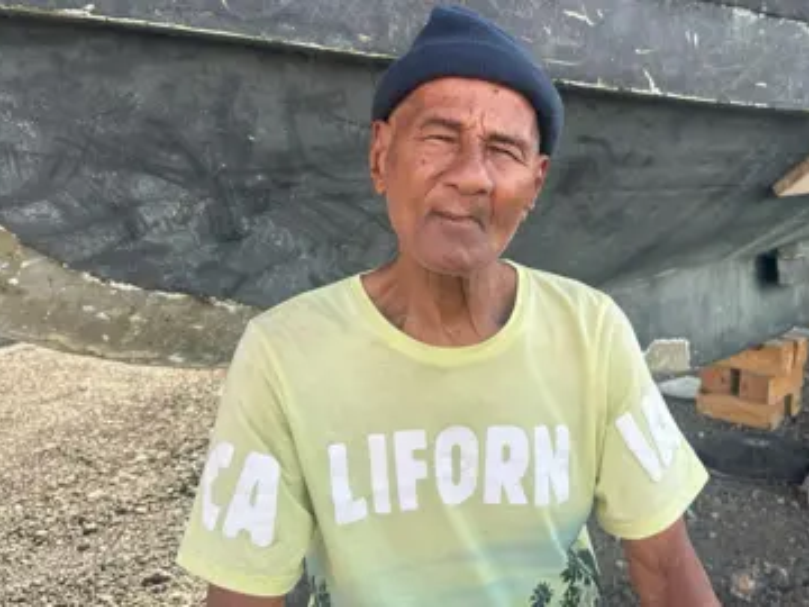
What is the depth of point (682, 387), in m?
4.359
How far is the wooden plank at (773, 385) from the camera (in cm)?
377.3
